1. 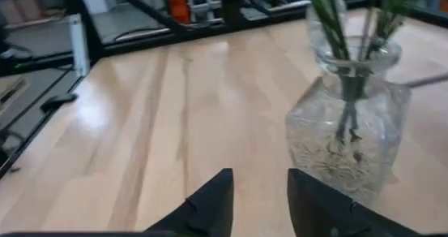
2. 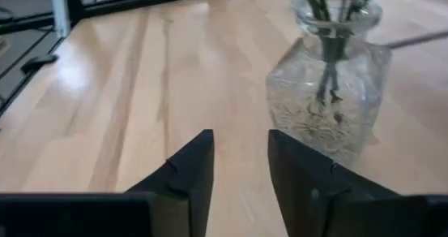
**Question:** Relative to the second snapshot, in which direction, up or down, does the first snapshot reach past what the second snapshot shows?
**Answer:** Up

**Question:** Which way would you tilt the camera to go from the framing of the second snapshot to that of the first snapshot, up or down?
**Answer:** Up

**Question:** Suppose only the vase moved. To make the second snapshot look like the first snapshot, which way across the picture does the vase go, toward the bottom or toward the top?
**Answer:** Toward the bottom

